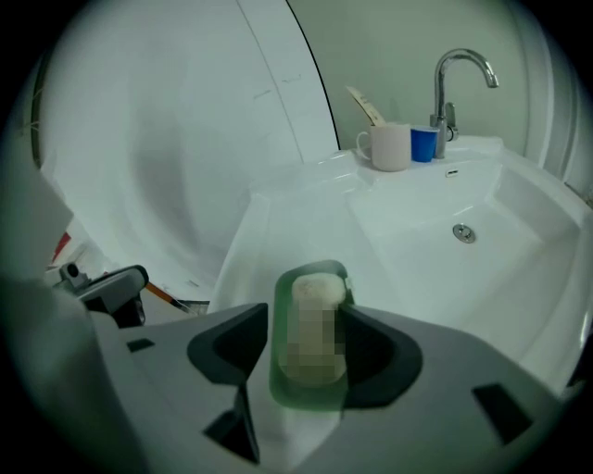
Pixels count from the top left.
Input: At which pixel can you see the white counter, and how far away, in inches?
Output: [277, 222], 10 in
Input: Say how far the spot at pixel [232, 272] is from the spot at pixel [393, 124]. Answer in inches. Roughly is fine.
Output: about 15 in
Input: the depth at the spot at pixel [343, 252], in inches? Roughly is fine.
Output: about 7 in
